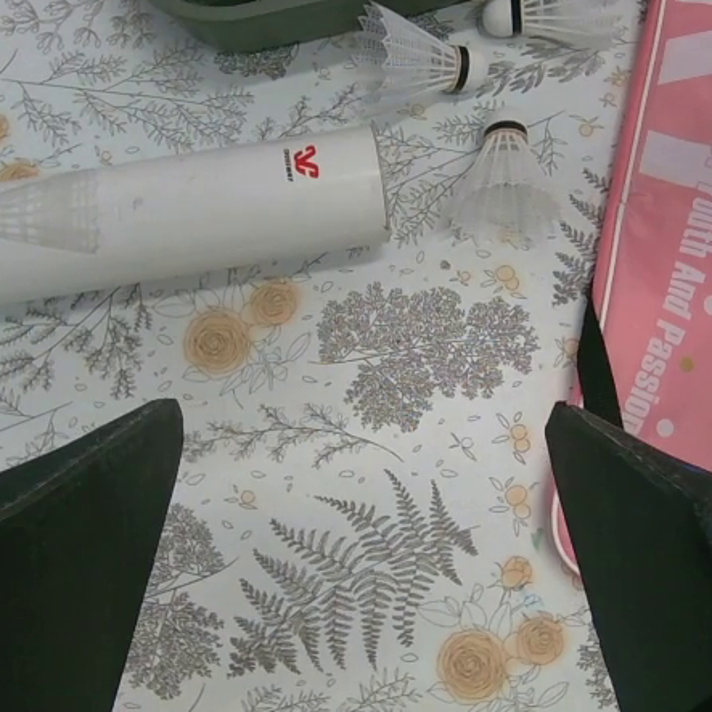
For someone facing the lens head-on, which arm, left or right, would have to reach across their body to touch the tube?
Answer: left
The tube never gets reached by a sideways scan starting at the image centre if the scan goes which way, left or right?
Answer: right
